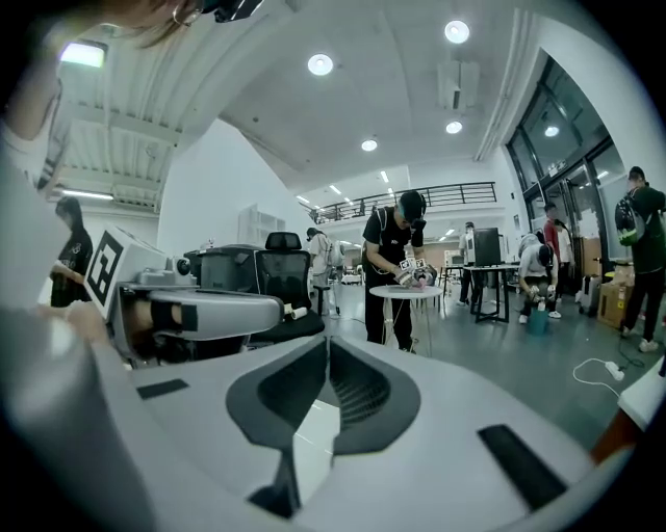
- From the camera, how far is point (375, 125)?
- Its depth is about 4.10 m.
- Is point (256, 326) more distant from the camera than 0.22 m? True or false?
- False.
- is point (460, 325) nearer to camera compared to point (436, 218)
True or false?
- True.
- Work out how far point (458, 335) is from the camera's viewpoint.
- About 1.39 m.
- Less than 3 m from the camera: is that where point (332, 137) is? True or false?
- False.
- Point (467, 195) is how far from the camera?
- Somewhere near 4.13 m.
